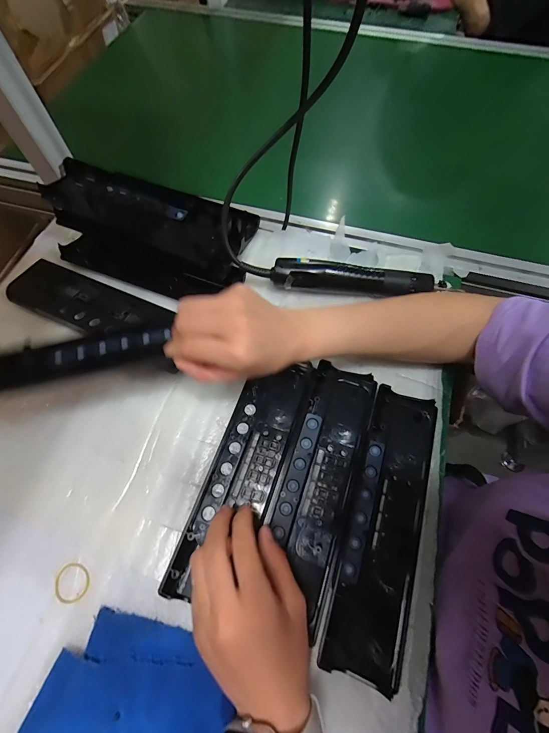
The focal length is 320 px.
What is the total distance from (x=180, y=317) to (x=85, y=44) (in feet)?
4.496

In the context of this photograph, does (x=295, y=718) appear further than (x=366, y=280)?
No

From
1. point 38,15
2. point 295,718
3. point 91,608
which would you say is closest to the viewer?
point 295,718

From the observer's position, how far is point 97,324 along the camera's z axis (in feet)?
1.209

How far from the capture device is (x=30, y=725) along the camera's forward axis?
0.788ft

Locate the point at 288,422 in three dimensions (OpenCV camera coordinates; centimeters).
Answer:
(1.5, 6.0, 34.0)

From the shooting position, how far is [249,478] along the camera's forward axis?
0.318m

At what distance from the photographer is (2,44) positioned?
1.088 feet

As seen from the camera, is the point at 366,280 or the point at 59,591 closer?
the point at 59,591

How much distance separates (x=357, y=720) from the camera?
245mm

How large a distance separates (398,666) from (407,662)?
0.016 metres

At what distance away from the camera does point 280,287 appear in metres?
0.404

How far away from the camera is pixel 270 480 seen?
317 millimetres

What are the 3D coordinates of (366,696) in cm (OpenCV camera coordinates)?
(7.3, 25.9, 25.1)

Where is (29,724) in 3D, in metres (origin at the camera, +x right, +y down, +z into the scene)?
(-0.184, 0.270, 0.240)

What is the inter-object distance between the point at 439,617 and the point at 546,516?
13.3 centimetres

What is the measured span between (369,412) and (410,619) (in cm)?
18.2

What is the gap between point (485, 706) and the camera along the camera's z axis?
0.210 metres

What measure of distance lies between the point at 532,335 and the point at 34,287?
531 mm

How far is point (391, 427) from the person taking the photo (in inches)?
13.34

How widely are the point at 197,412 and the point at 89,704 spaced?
23.9 centimetres

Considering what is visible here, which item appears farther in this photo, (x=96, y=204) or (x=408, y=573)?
(x=96, y=204)

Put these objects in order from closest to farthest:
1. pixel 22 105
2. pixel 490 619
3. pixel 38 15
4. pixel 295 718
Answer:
pixel 295 718 → pixel 490 619 → pixel 22 105 → pixel 38 15
